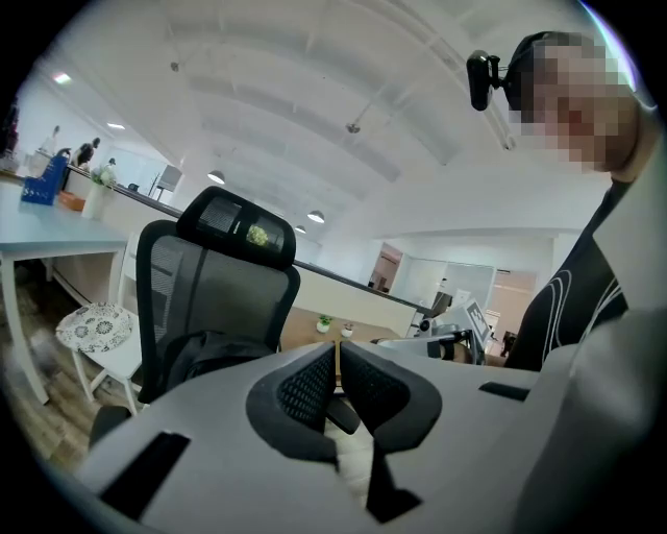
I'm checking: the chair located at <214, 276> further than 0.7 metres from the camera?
no
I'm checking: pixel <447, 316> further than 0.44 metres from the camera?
no
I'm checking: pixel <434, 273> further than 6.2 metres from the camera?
no
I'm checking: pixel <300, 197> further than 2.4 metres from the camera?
yes
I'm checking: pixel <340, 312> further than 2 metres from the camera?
no
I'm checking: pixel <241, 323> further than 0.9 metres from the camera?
no
